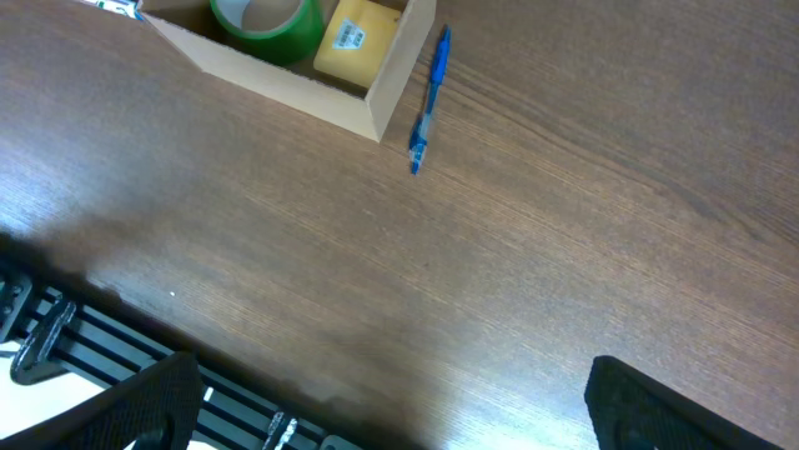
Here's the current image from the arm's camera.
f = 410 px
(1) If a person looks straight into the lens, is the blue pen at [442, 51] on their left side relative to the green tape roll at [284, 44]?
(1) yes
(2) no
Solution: (1)
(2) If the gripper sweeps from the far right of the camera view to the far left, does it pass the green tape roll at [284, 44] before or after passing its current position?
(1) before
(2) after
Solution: (2)
